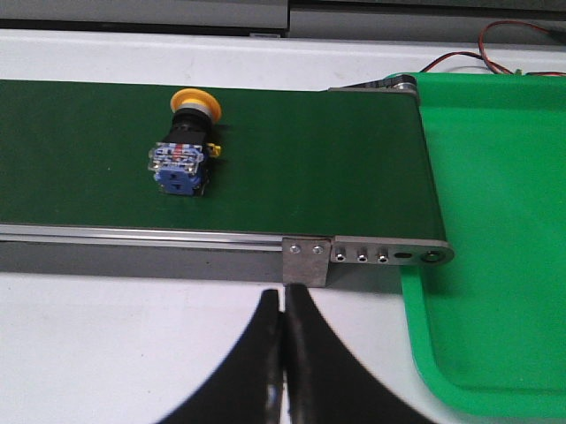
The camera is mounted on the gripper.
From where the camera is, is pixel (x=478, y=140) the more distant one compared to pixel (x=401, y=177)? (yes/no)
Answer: Yes.
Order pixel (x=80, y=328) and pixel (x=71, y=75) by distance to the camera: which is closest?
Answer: pixel (x=80, y=328)
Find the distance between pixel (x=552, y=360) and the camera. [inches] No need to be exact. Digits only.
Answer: 12
